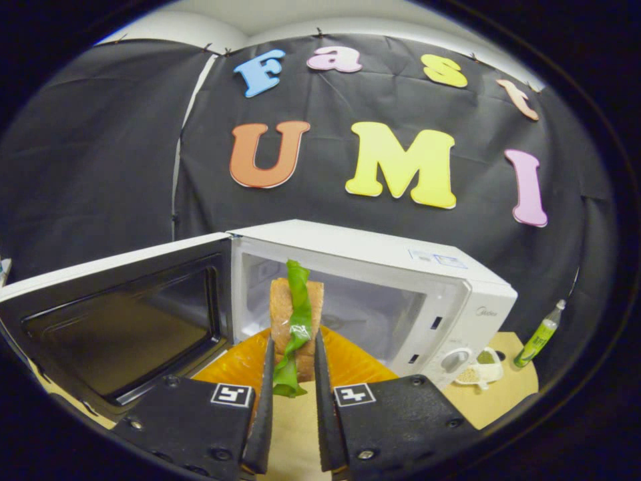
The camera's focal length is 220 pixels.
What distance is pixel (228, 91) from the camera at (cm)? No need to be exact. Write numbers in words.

sixty-three centimetres

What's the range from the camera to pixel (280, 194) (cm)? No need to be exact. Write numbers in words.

sixty-nine centimetres

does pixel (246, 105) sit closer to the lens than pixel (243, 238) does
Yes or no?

no

